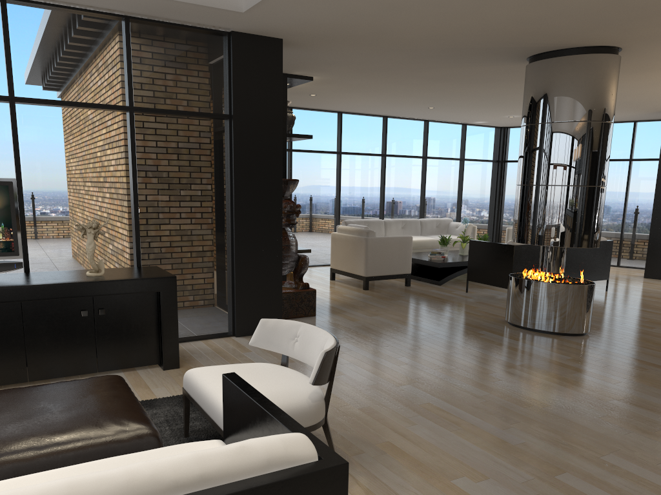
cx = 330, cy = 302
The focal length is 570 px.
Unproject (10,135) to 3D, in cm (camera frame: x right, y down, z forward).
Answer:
(-243, -126, 432)

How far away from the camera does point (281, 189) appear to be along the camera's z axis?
5410 mm

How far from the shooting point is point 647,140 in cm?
1051

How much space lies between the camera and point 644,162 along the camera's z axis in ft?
34.8

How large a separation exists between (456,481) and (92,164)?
372 cm

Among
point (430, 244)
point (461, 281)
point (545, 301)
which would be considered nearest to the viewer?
point (545, 301)

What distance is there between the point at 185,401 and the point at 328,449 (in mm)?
1860

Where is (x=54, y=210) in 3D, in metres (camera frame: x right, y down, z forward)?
(-2.21, -0.73, 4.56)

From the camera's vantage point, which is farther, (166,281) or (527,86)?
(527,86)

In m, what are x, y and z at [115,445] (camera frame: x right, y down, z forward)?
(-0.86, 0.57, 2.27)

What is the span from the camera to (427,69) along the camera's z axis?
250 inches

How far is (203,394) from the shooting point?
2.88 m

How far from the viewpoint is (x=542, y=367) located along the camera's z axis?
15.5 ft

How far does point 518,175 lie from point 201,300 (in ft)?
11.4

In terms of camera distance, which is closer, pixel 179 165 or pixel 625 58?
pixel 179 165

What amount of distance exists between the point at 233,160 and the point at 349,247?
3.42 meters

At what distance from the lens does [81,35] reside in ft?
14.6

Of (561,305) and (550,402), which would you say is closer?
(550,402)

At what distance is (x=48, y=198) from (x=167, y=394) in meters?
1.93

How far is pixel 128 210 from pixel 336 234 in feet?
13.7

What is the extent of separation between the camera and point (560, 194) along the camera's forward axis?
18.1ft

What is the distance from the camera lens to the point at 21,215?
173 inches

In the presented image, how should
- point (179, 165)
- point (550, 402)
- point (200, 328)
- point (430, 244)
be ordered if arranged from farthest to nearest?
1. point (430, 244)
2. point (200, 328)
3. point (179, 165)
4. point (550, 402)
